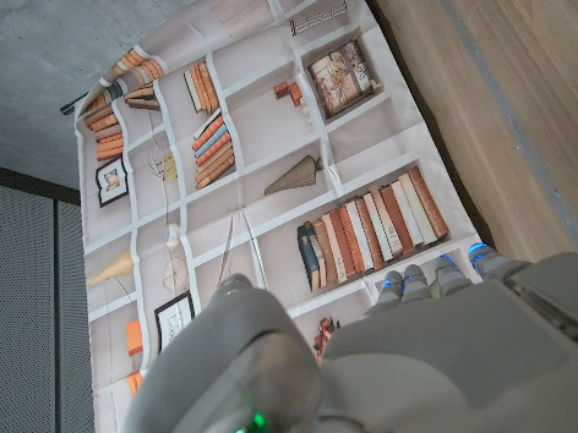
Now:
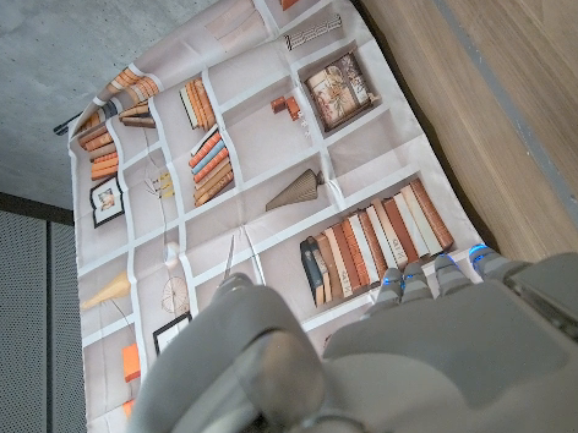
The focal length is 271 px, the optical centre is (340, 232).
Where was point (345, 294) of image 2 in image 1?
[340, 279]
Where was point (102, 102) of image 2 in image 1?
[107, 82]
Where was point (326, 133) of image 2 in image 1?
[327, 120]
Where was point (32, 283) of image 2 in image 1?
[40, 259]
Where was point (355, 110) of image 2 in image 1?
[357, 97]
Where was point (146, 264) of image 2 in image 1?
[148, 244]
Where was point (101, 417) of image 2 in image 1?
[106, 387]
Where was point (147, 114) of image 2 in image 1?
[152, 96]
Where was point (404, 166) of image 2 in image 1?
[403, 154]
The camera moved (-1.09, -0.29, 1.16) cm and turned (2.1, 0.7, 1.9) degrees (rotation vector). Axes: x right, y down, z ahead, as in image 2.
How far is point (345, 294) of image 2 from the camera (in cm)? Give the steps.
Same point in image 1: (340, 279)
Lens distortion: small
Without the rotation = (340, 279) rotated by (-2.1, -0.7, -1.9) degrees = (338, 289)
Parallax in x = 338 − 345 = -7 px, too small to triangulate
Estimated depth ≈ 47.3 cm
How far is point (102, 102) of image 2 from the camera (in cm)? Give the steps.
Same point in image 1: (107, 82)
Lens distortion: small, but non-square pixels can throw off triangulation
Estimated depth ≈ 77.0 cm
